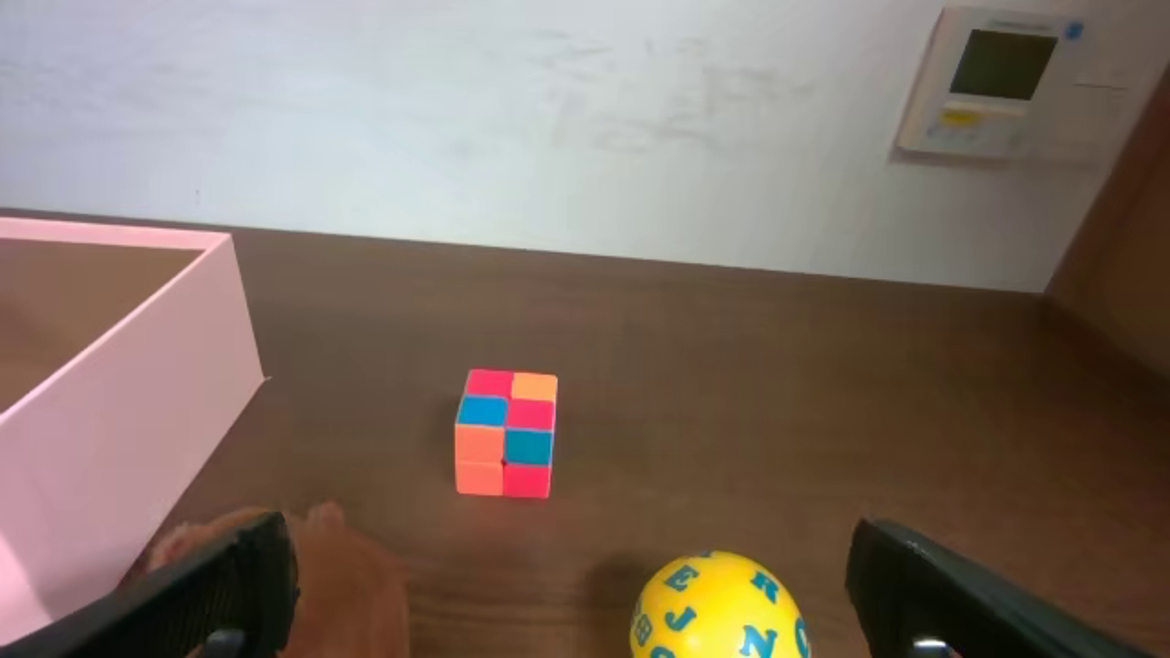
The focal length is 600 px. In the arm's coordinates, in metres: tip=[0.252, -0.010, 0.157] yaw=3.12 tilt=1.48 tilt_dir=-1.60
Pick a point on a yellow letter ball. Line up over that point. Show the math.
Yellow letter ball: pixel (721, 609)
Spot straight below the gripper: below the image
Offset right in the image: about 0.060 m
Offset up in the image: about 0.065 m
Image right, in the arm's axes = (cos(yaw), sin(yaw)) = (cos(3.12), sin(3.12)) = (-1.000, 0.022)
Image up, in the arm's axes = (-sin(yaw), cos(yaw)) = (-0.022, -1.000)
Move = offset right * image right + offset up * image up = 0.060 * (-1.000, 0.022) + 0.065 * (-0.022, -1.000) = (-0.061, -0.064) m
Goal = tip + move = (0.252, -0.010) + (-0.061, -0.064) = (0.191, -0.074) m
Distance to move = sqrt((-0.061)^2 + (-0.064)^2) = 0.088 m
Lined up before the move (within 0.02 m)? 0.088 >= 0.02, so no
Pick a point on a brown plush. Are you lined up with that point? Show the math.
Brown plush: pixel (329, 576)
Spot straight below the gripper: below the image
Offset right in the image: about -0.102 m
Offset up in the image: about 0.115 m
Image right, in the arm's axes = (cos(yaw), sin(yaw)) = (cos(3.12), sin(3.12)) = (-1.000, 0.022)
Image up, in the arm's axes = (-sin(yaw), cos(yaw)) = (-0.022, -1.000)
Move = offset right * image right + offset up * image up = -0.102 * (-1.000, 0.022) + 0.115 * (-0.022, -1.000) = (0.099, -0.117) m
Goal = tip + move = (0.252, -0.010) + (0.099, -0.117) = (0.351, -0.127) m
Distance to move = sqrt(0.099^2 + (-0.117)^2) = 0.153 m
Lined up (within 0.02 m)? 0.153 >= 0.02, so no
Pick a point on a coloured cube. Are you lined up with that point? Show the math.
Coloured cube: pixel (507, 434)
Spot straight below the gripper: below the image
Offset right in the image: about -0.027 m
Offset up in the image: about 0.172 m
Image right, in the arm's axes = (cos(yaw), sin(yaw)) = (cos(3.12), sin(3.12)) = (-1.000, 0.022)
Image up, in the arm's axes = (-sin(yaw), cos(yaw)) = (-0.022, -1.000)
Move = offset right * image right + offset up * image up = -0.027 * (-1.000, 0.022) + 0.172 * (-0.022, -1.000) = (0.023, -0.173) m
Goal = tip + move = (0.252, -0.010) + (0.023, -0.173) = (0.275, -0.183) m
Distance to move = sqrt(0.023^2 + (-0.173)^2) = 0.175 m
Lined up (within 0.02 m)? 0.175 >= 0.02, so no
